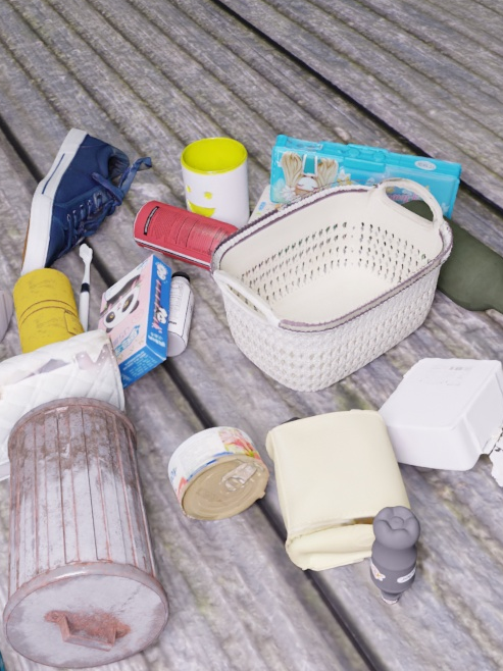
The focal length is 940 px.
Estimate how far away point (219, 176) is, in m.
1.147
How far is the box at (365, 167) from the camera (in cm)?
116.0
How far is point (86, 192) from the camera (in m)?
1.151
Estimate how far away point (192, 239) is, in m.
1.114
